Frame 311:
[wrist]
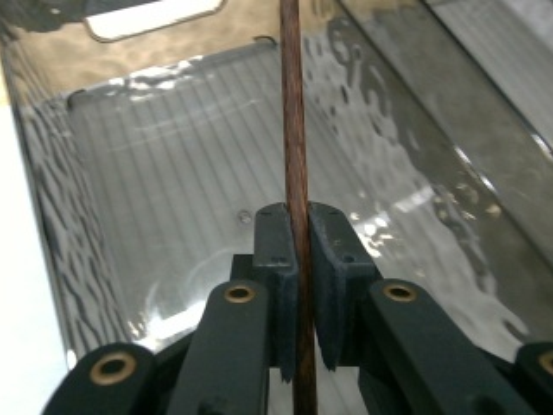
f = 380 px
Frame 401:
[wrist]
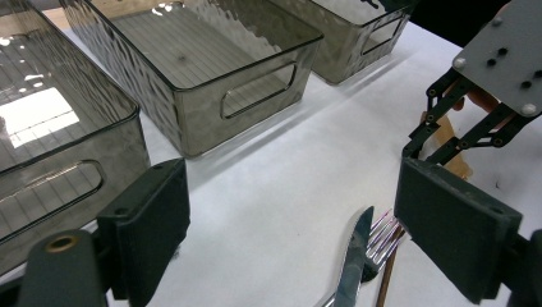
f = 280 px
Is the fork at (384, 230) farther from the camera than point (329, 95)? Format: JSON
{"result": false}
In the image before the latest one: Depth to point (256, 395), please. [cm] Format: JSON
{"result_cm": 4.8}
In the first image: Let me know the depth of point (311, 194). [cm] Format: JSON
{"result_cm": 21.6}
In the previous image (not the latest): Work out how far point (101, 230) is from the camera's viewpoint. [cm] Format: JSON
{"result_cm": 19.8}
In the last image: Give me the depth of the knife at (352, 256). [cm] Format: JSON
{"result_cm": 20.1}
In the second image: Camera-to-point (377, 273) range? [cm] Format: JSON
{"result_cm": 20.1}
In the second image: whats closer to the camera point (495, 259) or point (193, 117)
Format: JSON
{"result": "point (495, 259)"}
